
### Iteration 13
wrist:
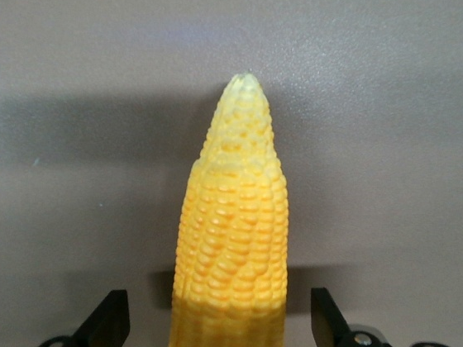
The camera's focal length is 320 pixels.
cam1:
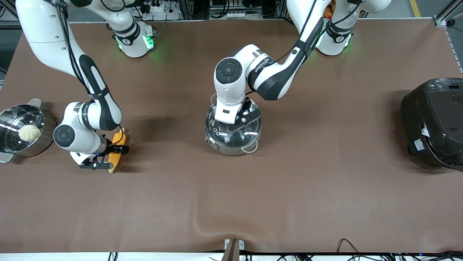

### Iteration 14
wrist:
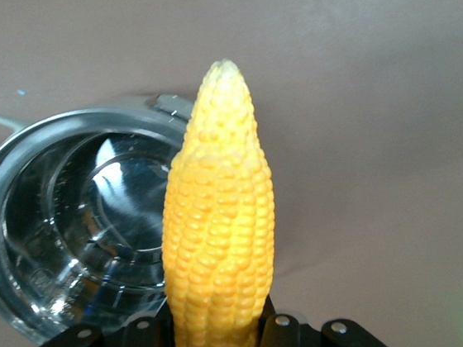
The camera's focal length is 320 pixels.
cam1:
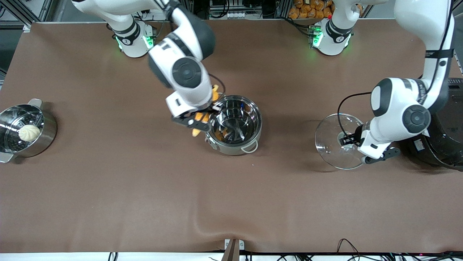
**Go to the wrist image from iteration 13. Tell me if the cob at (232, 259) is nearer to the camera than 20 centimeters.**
Yes.

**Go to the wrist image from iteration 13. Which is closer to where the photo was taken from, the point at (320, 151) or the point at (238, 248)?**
point at (238, 248)

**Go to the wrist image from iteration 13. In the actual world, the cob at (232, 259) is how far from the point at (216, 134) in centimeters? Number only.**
4.5

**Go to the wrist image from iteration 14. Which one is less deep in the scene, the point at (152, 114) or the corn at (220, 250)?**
corn at (220, 250)

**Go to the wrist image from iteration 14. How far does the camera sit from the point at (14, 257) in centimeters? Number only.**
28.5

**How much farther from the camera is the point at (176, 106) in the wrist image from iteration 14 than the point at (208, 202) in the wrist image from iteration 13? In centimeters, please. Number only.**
16.1

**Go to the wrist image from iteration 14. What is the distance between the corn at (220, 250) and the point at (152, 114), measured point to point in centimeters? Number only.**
15.8

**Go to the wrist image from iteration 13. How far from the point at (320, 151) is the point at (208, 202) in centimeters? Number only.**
5.8

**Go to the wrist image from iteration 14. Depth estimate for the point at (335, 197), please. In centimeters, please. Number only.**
40.4

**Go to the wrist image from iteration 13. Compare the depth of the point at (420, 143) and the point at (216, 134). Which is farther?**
point at (420, 143)

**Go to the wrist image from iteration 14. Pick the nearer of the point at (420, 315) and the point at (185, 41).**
point at (185, 41)

